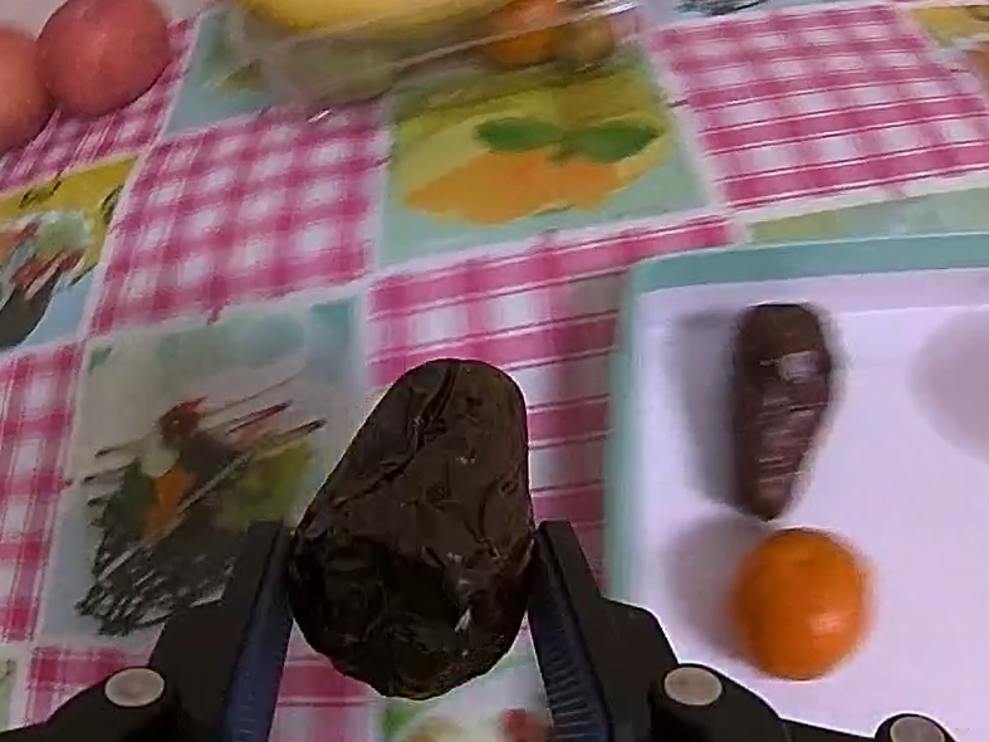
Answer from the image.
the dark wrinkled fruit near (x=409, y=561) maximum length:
0.052 m
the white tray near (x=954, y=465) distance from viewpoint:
0.168 m
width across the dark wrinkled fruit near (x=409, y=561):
0.033 m
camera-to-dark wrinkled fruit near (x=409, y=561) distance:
0.100 m
